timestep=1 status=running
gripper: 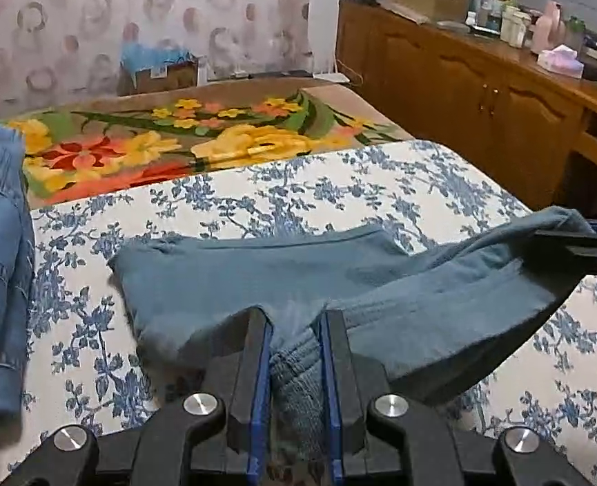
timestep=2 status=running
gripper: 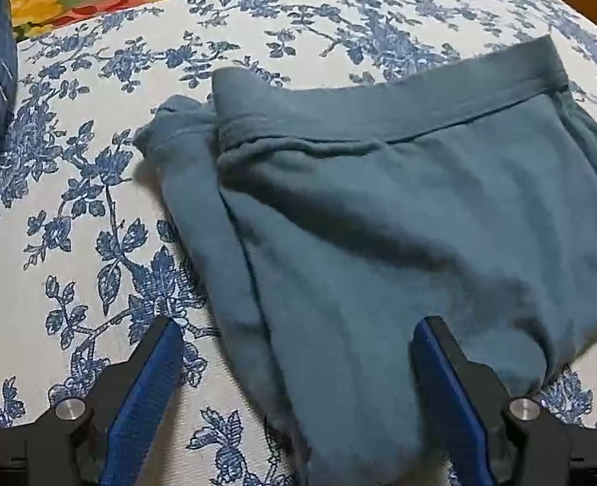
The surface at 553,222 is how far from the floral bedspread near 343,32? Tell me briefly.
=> Close to 0.18 metres.
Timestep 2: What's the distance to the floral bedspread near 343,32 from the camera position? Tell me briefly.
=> Maybe 0.25 metres.
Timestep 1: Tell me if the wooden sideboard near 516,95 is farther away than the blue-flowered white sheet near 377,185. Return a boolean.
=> True
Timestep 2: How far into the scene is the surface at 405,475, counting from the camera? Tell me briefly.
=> It's about 0.11 metres away.
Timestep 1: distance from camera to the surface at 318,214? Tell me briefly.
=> Looks like 0.42 metres.
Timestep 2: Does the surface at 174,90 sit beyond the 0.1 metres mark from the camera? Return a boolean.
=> True
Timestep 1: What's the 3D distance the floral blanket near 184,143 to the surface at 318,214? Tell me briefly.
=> About 0.78 metres apart.
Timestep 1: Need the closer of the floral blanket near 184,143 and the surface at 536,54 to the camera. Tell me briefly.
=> That's the floral blanket near 184,143.
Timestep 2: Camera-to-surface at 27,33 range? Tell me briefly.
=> That's 0.74 metres.
